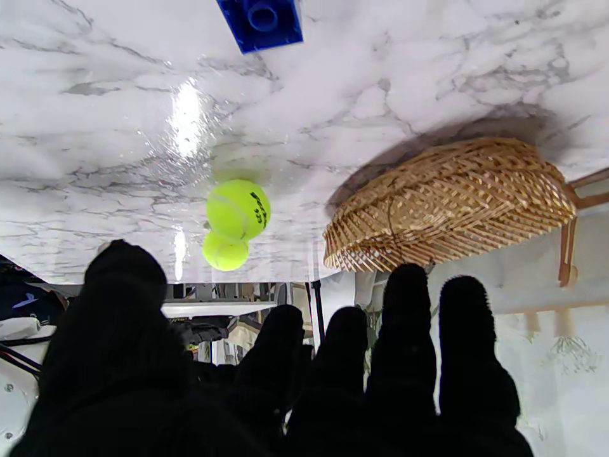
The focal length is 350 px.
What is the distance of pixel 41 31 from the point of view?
18.4 cm

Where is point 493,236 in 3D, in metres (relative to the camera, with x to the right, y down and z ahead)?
(0.249, 0.011, 0.448)

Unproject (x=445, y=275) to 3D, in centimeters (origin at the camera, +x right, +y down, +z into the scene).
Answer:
(37.1, 12.3, 89.7)

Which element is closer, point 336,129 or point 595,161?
point 336,129

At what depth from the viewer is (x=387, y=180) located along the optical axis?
1.142ft

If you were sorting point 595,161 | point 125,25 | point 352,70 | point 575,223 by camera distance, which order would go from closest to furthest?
point 125,25
point 352,70
point 595,161
point 575,223

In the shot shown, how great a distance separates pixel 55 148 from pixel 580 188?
2.675 ft

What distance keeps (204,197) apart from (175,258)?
12.71 inches

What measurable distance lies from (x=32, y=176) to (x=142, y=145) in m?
0.127

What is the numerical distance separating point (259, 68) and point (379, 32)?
7.4cm

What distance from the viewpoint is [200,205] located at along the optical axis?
0.433m

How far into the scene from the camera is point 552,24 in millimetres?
198

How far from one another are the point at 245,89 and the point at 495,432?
22.8 centimetres

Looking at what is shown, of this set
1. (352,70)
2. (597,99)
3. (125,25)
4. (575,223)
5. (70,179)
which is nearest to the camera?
(125,25)

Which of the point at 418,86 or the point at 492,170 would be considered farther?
the point at 492,170

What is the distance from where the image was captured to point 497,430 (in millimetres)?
82

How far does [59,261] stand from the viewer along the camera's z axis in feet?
2.110

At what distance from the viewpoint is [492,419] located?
85 millimetres

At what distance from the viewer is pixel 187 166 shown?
33.4cm

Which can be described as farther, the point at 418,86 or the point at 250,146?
the point at 250,146

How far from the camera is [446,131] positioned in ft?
0.990

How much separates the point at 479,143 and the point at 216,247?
1.092 ft

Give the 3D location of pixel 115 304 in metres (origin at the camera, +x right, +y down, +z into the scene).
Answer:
(-0.036, 0.015, 0.067)
